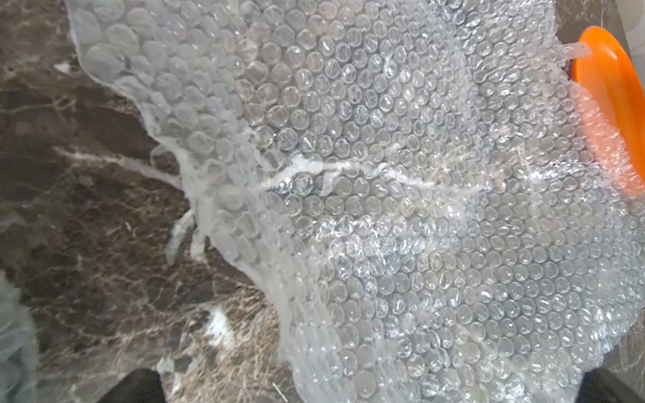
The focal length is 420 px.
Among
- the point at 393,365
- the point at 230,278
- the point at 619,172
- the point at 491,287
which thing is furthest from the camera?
the point at 619,172

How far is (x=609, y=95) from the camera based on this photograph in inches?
14.72

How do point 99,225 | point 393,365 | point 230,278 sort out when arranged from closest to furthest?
point 99,225 < point 230,278 < point 393,365

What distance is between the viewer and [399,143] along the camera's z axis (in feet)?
0.742

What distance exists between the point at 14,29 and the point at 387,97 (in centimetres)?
15.9

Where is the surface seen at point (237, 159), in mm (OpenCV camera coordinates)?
(-34, -17, 176)

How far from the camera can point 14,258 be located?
0.136 meters

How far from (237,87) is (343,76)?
0.058m

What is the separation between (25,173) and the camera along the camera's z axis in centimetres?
13.9

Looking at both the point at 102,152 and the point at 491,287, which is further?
the point at 491,287

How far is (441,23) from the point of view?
26.1cm

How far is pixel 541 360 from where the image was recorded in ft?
0.885

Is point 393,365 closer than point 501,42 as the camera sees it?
Yes

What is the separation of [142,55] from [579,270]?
0.318 meters

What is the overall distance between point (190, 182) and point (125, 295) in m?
0.041

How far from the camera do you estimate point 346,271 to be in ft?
0.649

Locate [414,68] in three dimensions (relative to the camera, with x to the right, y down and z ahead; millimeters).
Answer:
(56, -75, 240)

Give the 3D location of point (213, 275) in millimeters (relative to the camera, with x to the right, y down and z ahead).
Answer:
(-40, 25, 166)

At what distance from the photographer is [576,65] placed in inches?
13.07

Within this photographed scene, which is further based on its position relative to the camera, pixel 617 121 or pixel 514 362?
pixel 617 121

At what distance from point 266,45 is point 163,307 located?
10.9 centimetres

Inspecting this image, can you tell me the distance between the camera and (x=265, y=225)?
0.585ft

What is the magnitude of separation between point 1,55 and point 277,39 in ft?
0.326
